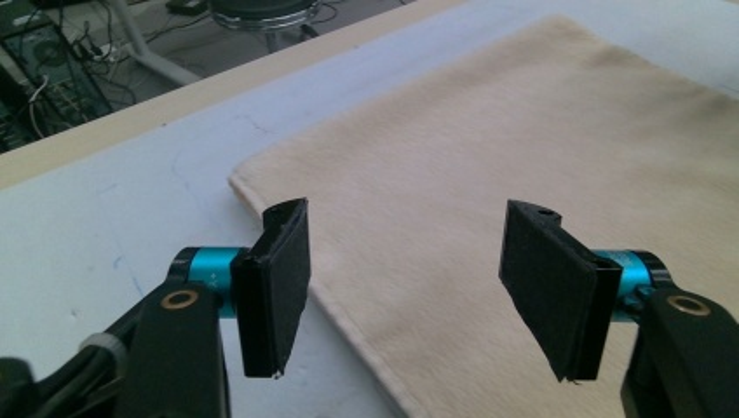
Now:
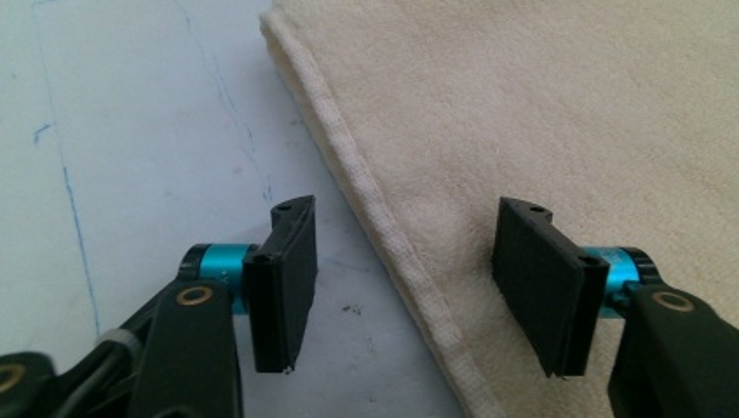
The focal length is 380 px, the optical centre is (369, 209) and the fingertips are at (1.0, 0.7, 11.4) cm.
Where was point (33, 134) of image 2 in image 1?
[113, 264]
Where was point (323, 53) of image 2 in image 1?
[260, 190]
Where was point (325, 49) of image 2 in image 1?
[261, 188]
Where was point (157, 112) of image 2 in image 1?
[178, 238]
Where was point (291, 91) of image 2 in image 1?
[250, 212]
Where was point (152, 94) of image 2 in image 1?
[173, 229]
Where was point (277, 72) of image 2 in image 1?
[240, 203]
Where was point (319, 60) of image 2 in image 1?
[259, 194]
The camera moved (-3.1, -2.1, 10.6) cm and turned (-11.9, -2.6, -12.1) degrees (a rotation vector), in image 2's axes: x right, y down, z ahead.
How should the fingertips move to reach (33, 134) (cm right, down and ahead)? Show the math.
Same point in image 1: (113, 264)
Lens distortion: small
Corrected for the turn = (113, 264) rotated by (11.9, 2.6, 12.1) degrees = (138, 133)
Parallax in x = 138 − 33 = 105 px
Pixels from centre = 138 − 369 = -231 px
Depth = (focal length × move right − pixels from centre × move ahead) ÷ parallax = (380 × (-3.1) − (-231) × 10.6) ÷ 105 = (-1178 − (-2448.6)) ÷ 105 = 1270.6 ÷ 105 = 12.1 cm
Right of the camera = (x − centre x) × depth ÷ focal length = (33 − 369) × 12.1 ÷ 380 = -10.7 cm
Down from the camera = (y − centre y) × depth ÷ focal length = (134 − 209) × 12.1 ÷ 380 = -2.4 cm
Offset = (right, down, depth) − fingertips = (-10.7, -2.4, 12.1) − (1.0, 0.7, 11.4) = (-11.7, -3.1, 0.7) cm
Between the fingers? no
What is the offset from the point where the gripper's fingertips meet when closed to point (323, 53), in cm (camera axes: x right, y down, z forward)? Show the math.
Same point in image 1: (260, 190)
Lens distortion: small, but there's too little parallax to triangulate reliably
Depth ≈ 12.5 cm
Right of the camera = (x − centre x) × depth ÷ focal length = (323 − 369) × 12.5 ÷ 380 = -1.5 cm
Down from the camera = (y − centre y) × depth ÷ focal length = (53 − 209) × 12.5 ÷ 380 = -5.1 cm
Offset = (right, down, depth) − fingertips = (-1.5, -5.1, 12.5) − (1.0, 0.7, 11.4) = (-2.5, -5.8, 1.1) cm
Between the fingers? no
